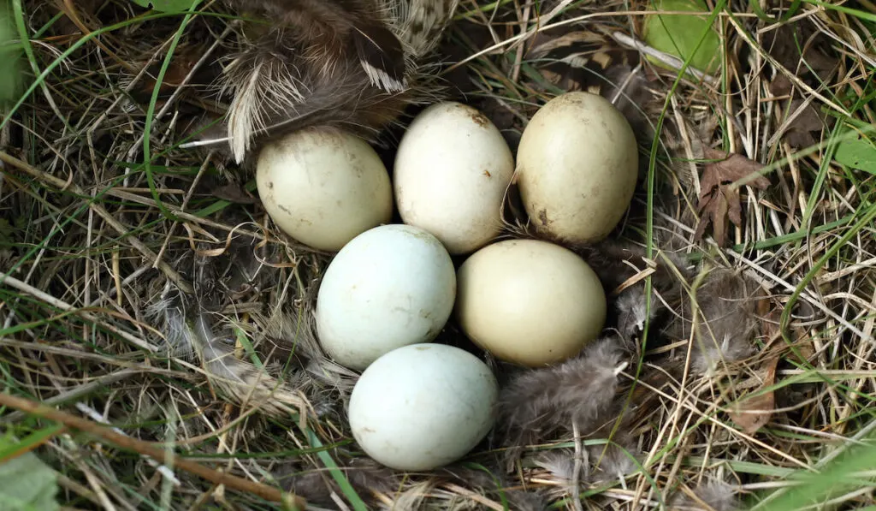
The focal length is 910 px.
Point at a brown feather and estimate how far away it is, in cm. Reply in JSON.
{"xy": [561, 396], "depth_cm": 24.7}
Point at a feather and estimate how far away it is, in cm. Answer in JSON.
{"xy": [217, 341], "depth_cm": 27.4}
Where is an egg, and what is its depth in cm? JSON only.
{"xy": [452, 175], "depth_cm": 27.3}
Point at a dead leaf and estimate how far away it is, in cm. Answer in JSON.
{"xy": [723, 193], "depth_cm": 27.2}
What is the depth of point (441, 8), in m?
0.29
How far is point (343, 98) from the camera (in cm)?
27.2
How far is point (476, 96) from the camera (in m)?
0.31
